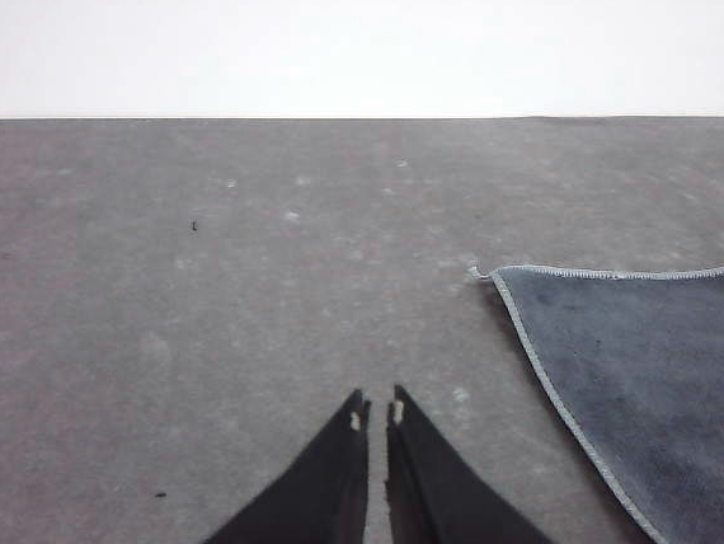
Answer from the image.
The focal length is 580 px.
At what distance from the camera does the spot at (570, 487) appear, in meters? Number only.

0.260

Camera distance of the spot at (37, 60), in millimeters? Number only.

628

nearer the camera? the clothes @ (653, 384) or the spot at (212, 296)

clothes @ (653, 384)

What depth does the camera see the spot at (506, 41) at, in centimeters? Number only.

71.3

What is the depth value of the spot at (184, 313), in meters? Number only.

0.361

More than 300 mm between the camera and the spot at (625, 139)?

Yes.

